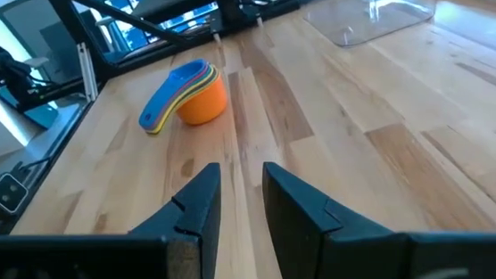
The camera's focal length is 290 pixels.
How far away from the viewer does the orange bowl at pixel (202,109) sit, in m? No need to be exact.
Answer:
Estimated at 0.40 m.
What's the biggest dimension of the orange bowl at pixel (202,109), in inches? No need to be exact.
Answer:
Around 3 in, longest side.
